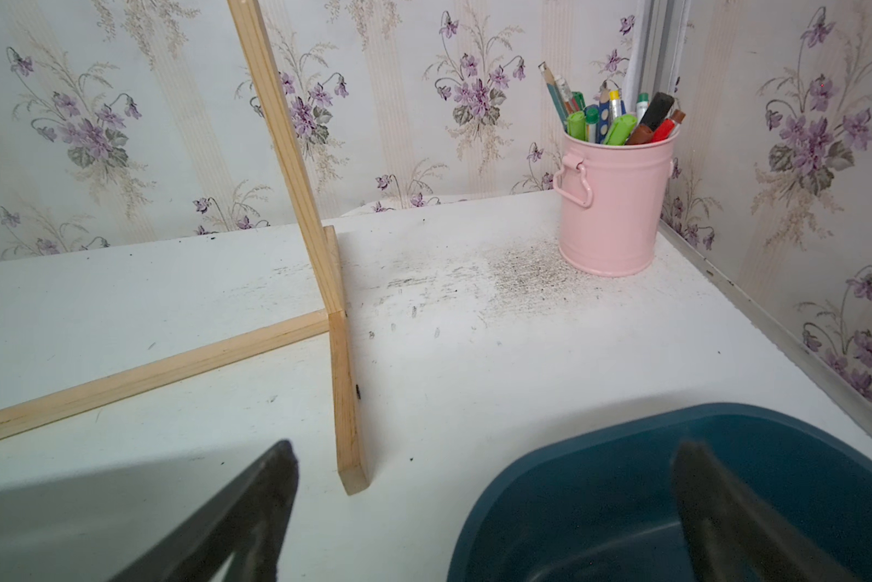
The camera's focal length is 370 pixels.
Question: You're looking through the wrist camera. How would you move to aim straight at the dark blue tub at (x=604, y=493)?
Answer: 5.3 cm right / 7.1 cm down

